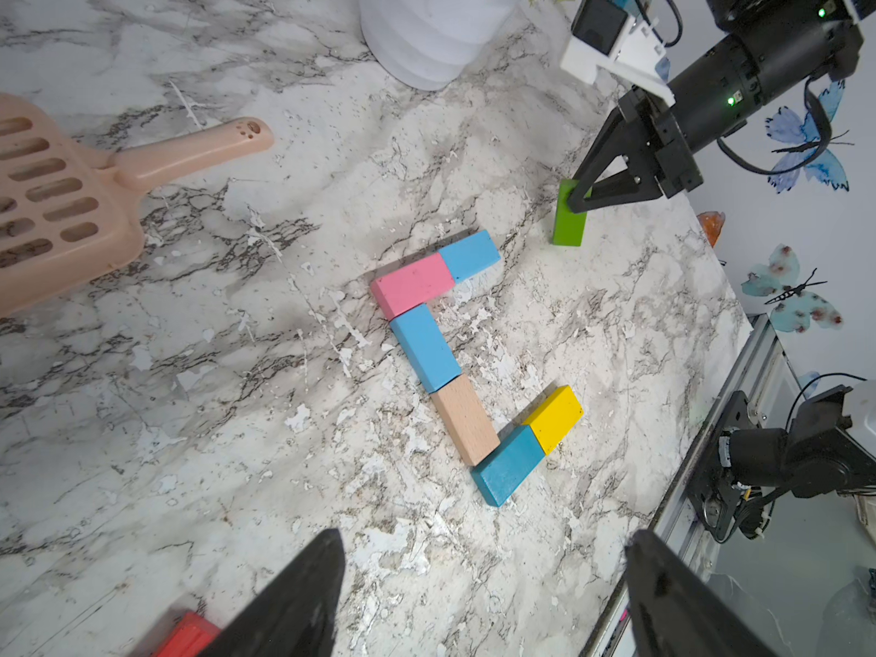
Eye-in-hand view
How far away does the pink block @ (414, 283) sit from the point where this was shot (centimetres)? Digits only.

28.1

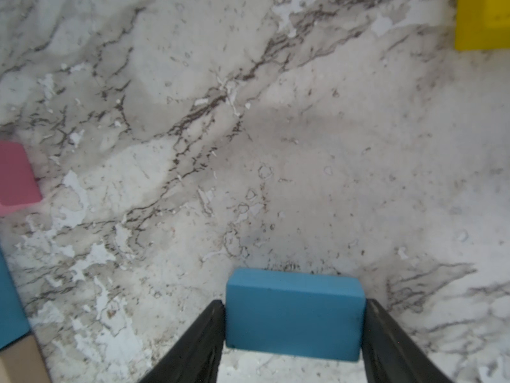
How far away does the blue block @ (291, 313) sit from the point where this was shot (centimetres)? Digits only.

8.7

